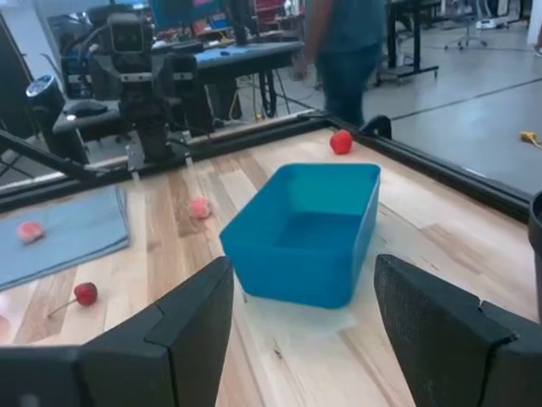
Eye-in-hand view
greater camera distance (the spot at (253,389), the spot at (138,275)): the spot at (138,275)
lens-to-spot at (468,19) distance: 501.0 cm
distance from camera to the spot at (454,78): 441.4 cm
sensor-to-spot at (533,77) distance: 400.2 cm
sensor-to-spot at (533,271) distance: 33.3 cm
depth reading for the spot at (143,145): 70.8 cm
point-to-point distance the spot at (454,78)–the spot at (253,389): 498.9 cm
